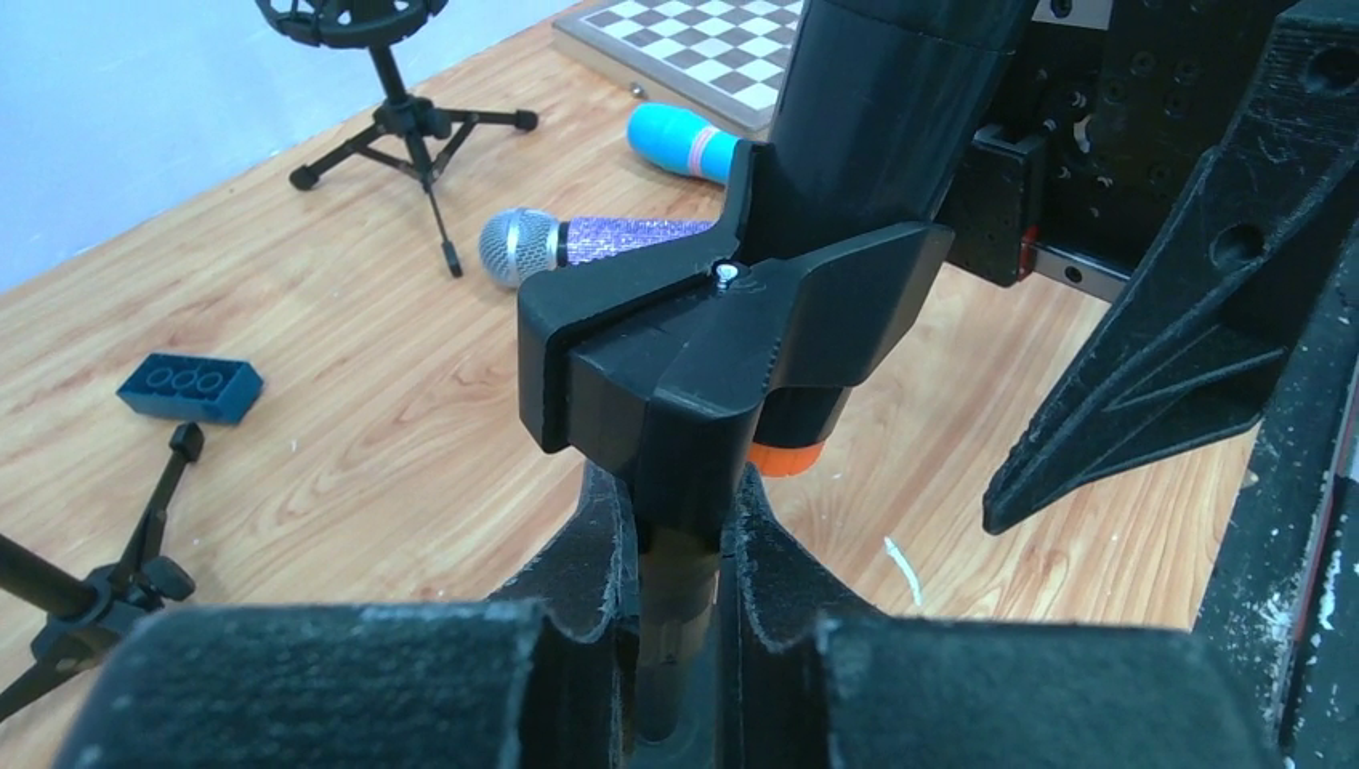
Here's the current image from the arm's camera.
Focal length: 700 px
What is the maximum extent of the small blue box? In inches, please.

Somewhere around 2.9 inches.

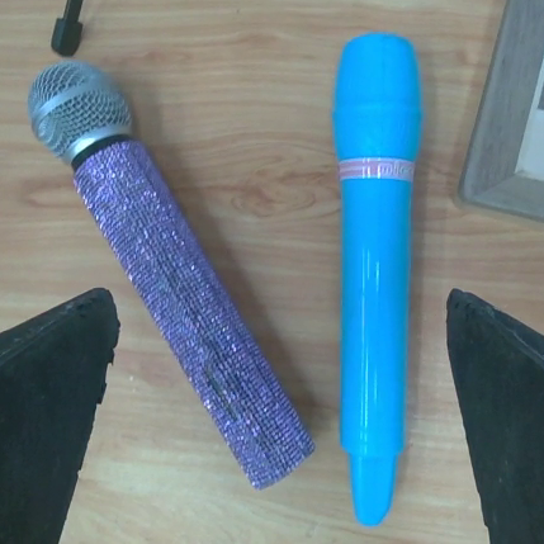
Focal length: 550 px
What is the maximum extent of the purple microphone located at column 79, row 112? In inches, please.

Somewhere around 9.1 inches.

